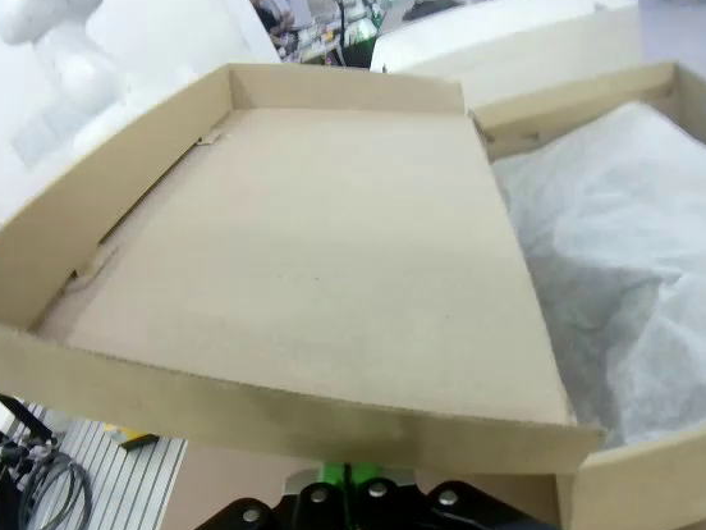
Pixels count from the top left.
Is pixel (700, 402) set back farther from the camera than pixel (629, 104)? no
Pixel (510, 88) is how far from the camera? 50.4cm
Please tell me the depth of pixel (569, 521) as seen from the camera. 16.6cm
